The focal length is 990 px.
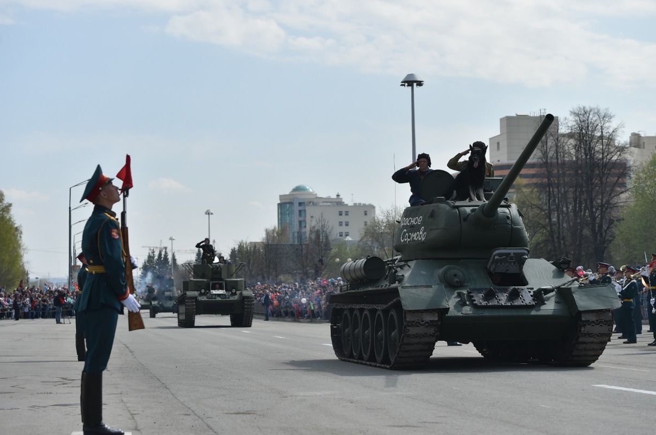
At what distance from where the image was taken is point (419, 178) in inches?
657

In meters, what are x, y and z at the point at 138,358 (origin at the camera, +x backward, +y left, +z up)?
(-18.43, 3.52, -2.62)

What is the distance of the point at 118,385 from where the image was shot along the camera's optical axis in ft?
42.3

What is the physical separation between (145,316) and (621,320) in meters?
43.8

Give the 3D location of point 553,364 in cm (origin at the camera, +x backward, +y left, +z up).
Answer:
(-1527, -347, -226)

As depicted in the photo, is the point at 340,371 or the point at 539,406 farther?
the point at 340,371

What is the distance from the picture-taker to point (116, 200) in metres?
8.46

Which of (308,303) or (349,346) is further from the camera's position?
(308,303)

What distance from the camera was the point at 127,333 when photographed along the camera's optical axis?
31.0m

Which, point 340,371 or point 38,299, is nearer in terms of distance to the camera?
point 340,371

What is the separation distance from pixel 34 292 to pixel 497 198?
48.8 meters

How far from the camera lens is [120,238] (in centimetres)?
836

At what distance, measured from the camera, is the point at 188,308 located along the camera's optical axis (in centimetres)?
3544

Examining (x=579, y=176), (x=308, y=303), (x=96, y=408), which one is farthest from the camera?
(x=579, y=176)

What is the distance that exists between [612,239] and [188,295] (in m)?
27.8

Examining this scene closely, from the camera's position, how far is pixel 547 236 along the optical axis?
5552 cm

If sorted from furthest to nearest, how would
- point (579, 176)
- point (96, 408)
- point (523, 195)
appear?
point (523, 195), point (579, 176), point (96, 408)

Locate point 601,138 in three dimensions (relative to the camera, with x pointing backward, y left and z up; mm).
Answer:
(-53654, -14829, 4266)

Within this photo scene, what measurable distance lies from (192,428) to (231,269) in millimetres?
28620

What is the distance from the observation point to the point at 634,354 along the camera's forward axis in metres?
17.9

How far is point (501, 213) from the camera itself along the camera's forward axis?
15.6m

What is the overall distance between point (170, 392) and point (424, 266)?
4.79 meters

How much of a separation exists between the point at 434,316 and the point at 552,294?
1969 millimetres
